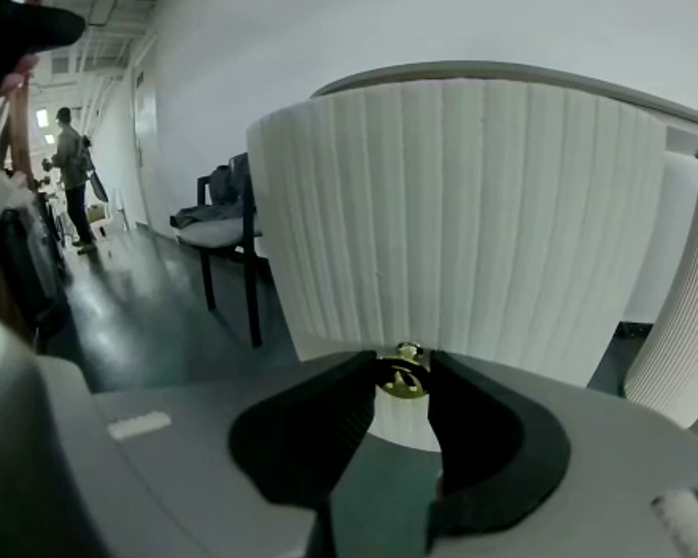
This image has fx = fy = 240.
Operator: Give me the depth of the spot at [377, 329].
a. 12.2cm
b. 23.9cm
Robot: a. 12.2cm
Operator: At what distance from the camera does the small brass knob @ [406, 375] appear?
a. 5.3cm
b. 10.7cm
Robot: b. 10.7cm
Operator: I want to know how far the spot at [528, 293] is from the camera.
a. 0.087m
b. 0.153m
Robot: a. 0.087m
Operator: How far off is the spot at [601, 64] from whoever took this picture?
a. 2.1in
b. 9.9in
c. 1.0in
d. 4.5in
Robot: b. 9.9in
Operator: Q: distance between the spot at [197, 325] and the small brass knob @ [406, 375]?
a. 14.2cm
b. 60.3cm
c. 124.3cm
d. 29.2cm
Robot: c. 124.3cm
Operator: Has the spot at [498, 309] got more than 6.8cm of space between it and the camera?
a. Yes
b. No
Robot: a. Yes
